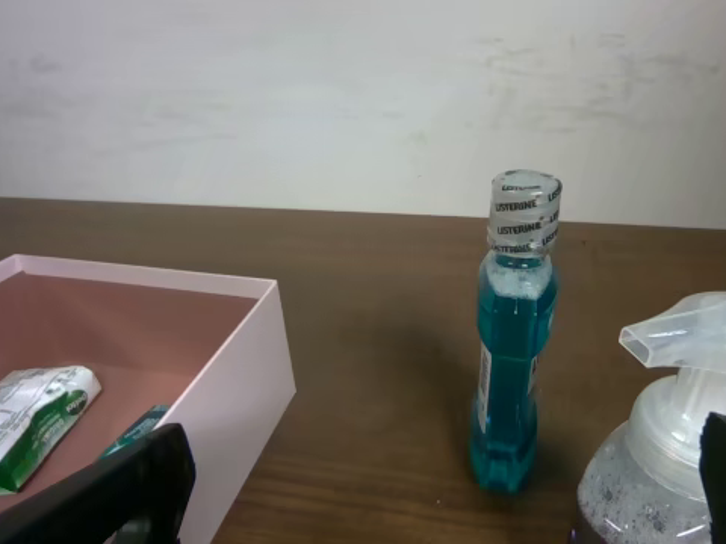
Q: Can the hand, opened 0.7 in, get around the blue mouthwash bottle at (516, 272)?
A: no
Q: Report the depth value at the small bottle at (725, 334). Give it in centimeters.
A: roughly 13.9 cm
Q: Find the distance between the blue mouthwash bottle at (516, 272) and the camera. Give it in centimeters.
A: roughly 21.6 cm
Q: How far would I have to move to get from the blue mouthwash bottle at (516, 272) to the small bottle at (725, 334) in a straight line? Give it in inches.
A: roughly 3.6 in
